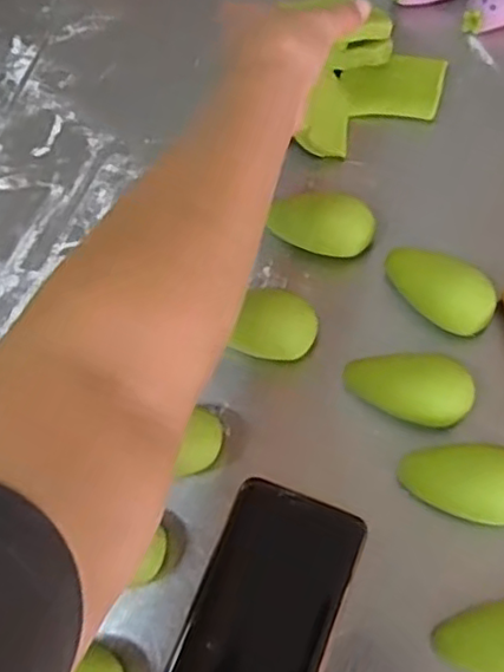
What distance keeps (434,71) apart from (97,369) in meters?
0.36

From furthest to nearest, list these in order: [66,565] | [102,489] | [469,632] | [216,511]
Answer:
[216,511]
[469,632]
[102,489]
[66,565]

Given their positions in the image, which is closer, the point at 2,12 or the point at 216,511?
the point at 216,511

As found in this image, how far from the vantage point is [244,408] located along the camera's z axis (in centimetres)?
45.2

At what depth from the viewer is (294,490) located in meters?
0.43

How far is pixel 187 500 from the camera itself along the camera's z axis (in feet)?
1.42

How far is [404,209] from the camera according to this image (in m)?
0.49

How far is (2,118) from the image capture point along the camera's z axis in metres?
0.55

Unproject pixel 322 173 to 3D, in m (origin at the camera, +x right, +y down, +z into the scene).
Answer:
(0.049, -0.112, 0.498)

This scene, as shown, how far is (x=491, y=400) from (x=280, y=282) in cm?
15.1

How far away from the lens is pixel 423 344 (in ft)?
1.49

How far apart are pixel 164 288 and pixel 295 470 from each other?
0.18 metres

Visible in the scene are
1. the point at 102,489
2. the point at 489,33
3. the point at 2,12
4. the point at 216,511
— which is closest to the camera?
the point at 102,489

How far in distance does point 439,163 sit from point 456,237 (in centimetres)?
5.7

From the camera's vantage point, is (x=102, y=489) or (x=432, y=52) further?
(x=432, y=52)

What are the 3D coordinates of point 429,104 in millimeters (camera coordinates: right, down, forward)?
(126, -164, 506)

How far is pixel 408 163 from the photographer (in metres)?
0.50

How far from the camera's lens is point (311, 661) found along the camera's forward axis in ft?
1.28

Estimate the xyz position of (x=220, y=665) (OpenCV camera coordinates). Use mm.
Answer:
(-15, 165, 392)

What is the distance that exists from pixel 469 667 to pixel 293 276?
0.24 meters

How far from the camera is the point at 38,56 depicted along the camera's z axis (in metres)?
0.57

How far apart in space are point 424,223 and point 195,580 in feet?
0.86
